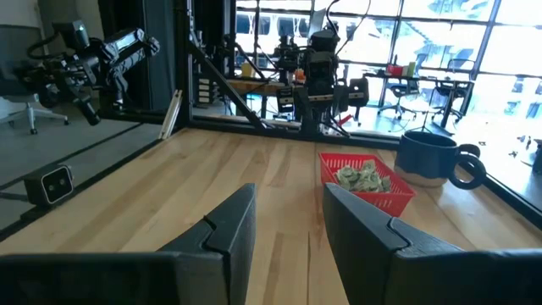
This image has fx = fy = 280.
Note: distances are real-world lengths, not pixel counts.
distance between the point at 201,269 and the point at 503,234: 52.2 cm
farther from viewpoint the point at 476,201 vs the point at 504,74: The point at 504,74
the point at 121,190 z-depth: 45.0 cm
the point at 417,215 distance from lens: 43.9 cm
